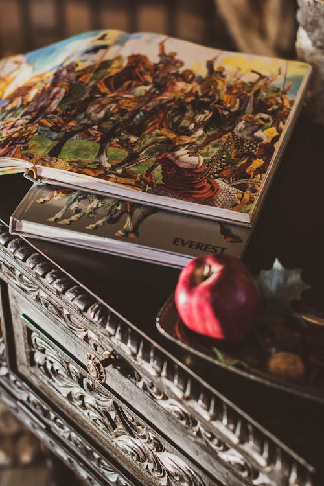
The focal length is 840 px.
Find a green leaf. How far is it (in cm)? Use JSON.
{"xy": [280, 285], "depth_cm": 75.6}
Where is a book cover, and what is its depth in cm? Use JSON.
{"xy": [123, 227], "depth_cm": 83.5}
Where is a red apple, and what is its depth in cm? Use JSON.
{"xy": [217, 297], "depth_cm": 70.8}
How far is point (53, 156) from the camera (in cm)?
88.3
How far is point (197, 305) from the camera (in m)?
0.72
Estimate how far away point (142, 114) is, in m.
0.96
